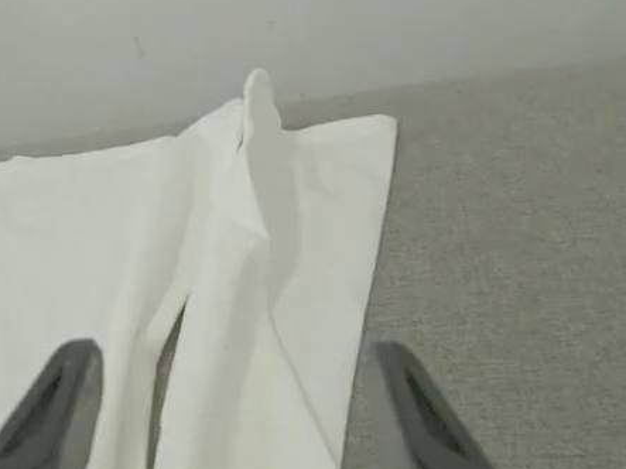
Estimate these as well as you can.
I want to know how far point (x=243, y=47) is from point (x=547, y=417).
(A) 28.9 cm
(B) 40.6 cm
=> (B)
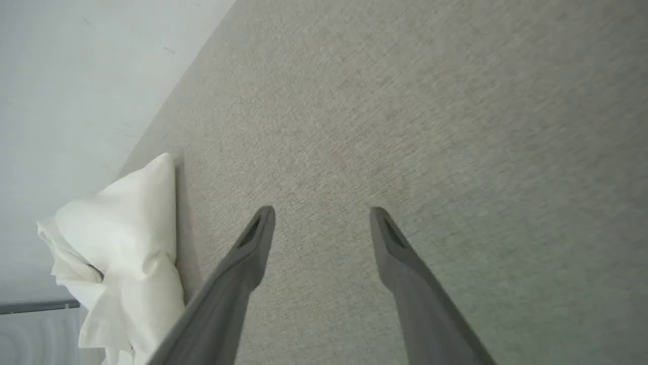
I want to know how far point (x=245, y=13) is from point (x=594, y=173).
(A) 56.3 cm
(B) 99.2 cm
(C) 32.0 cm
=> (C)
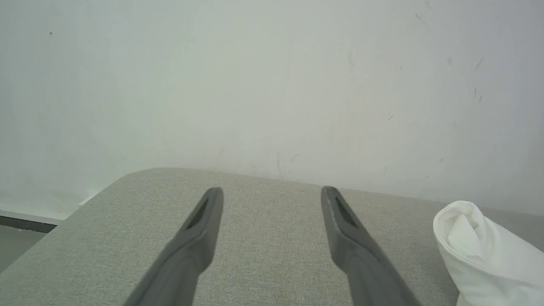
I want to know how far point (x=262, y=115) is from point (x=446, y=62).
(A) 70.2 cm
(B) 39.7 cm
(C) 123.9 cm
(D) 22.5 cm
=> (B)
